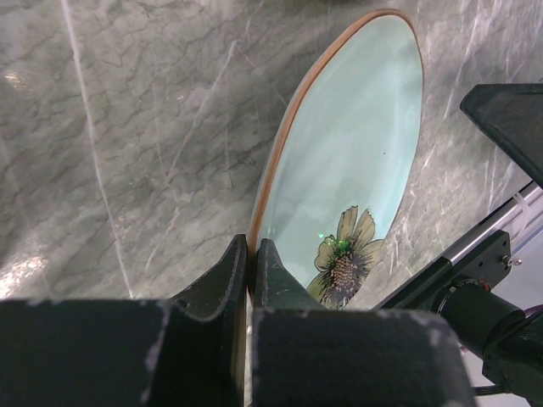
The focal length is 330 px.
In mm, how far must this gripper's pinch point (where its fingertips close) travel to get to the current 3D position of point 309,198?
56

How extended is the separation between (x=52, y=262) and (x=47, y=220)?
1.00 inches

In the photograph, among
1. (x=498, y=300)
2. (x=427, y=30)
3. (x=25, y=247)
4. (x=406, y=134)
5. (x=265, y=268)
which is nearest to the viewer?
(x=265, y=268)

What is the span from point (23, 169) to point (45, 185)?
1.2 cm

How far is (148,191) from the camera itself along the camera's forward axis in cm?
19.9

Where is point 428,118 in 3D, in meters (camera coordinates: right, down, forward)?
(0.133, -0.074, 0.279)

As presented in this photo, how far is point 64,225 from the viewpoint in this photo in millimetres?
185

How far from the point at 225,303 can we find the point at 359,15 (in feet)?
0.729

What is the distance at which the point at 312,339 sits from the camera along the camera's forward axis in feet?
0.105

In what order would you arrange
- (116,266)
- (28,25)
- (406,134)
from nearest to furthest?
(28,25) → (116,266) → (406,134)

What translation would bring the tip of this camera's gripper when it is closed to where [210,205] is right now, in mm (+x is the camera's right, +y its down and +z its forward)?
(-33, -18, 70)

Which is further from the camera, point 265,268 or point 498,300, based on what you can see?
point 498,300

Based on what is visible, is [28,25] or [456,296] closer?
[28,25]

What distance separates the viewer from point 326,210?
207 mm

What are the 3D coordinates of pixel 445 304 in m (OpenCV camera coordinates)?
(0.184, 0.104, 0.345)

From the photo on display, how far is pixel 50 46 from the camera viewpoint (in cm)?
15.8

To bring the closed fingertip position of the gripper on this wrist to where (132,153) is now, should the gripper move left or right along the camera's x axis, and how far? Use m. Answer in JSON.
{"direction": "left", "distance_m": 0.073}

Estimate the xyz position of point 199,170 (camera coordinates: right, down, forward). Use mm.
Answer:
(-44, -22, 209)

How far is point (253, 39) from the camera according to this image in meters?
0.198

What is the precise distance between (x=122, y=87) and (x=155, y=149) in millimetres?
37

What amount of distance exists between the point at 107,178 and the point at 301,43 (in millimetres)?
145

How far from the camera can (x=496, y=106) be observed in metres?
0.147

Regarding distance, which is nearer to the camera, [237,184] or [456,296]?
[237,184]

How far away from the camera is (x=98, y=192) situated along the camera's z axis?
0.187 metres

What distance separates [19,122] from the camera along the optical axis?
16.2 centimetres

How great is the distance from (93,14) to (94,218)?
10.6cm

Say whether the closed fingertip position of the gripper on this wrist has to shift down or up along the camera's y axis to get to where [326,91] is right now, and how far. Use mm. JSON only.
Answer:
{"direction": "up", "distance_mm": 75}
